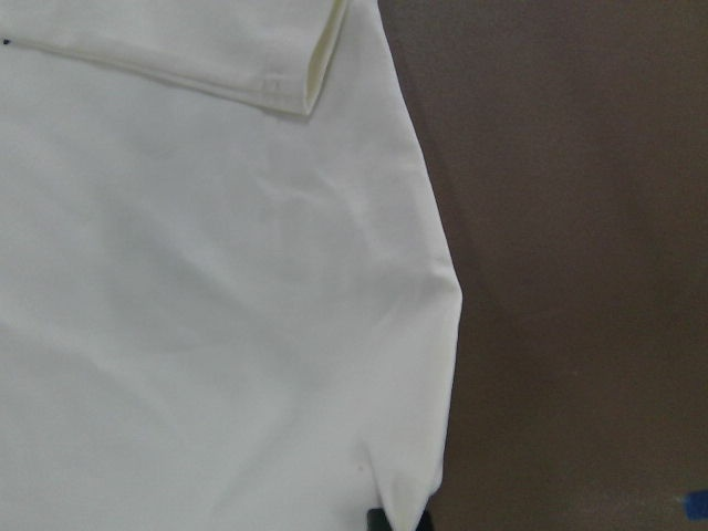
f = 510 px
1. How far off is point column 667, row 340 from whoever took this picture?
18.8 cm.
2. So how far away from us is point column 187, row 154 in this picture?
21.0 cm.
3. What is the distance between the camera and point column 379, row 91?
20.1 cm.
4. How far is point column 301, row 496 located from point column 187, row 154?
13.9 cm.
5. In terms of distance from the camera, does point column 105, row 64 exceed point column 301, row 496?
Yes.
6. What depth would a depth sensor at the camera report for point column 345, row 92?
20.3 cm.
